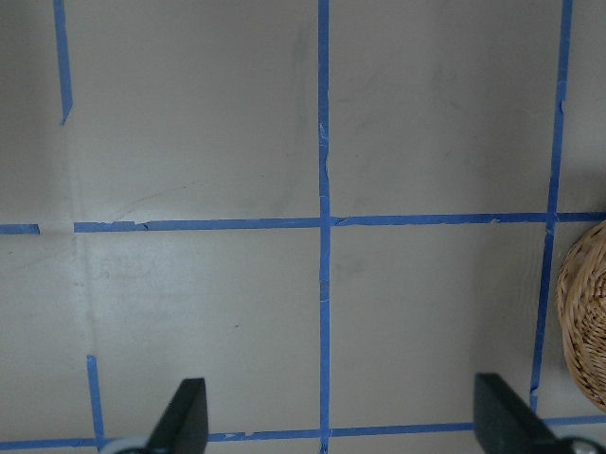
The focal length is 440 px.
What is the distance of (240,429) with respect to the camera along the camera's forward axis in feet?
1.589

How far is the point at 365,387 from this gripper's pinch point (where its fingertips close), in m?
0.347

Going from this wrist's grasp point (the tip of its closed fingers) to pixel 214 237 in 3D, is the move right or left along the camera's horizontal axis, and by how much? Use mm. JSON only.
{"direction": "left", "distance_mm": 103}

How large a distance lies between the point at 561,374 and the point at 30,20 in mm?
651

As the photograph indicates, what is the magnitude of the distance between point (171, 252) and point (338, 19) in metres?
0.277

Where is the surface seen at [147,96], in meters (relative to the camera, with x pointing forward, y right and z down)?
(0.415, -0.149, -0.124)

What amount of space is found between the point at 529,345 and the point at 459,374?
8.3cm

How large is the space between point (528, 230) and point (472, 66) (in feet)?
0.581

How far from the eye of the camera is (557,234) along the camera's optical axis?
0.461 metres

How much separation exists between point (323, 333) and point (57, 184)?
12.00 inches

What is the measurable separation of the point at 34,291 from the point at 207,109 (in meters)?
0.255

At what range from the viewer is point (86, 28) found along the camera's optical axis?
40.2 centimetres

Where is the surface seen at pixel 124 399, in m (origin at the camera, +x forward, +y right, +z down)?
(0.471, -0.193, 0.185)

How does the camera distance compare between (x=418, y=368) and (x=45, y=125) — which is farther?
(x=418, y=368)

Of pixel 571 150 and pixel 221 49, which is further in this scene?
pixel 571 150

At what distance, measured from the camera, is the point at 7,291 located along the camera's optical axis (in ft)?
1.455

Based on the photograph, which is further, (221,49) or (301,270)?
(301,270)

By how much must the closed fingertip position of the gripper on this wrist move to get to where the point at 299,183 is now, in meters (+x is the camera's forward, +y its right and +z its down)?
(0.277, -0.017, -0.101)

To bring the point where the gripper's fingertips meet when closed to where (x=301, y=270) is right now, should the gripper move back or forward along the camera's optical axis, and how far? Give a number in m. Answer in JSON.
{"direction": "forward", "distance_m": 0.294}

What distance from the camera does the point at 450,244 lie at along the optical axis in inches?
17.99

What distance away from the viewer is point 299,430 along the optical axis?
488mm

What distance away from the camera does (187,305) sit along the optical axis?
45.5 centimetres

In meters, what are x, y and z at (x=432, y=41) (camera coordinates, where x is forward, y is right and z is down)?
(0.419, 0.121, -0.177)

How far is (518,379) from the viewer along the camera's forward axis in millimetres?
490

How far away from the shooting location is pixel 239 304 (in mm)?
458
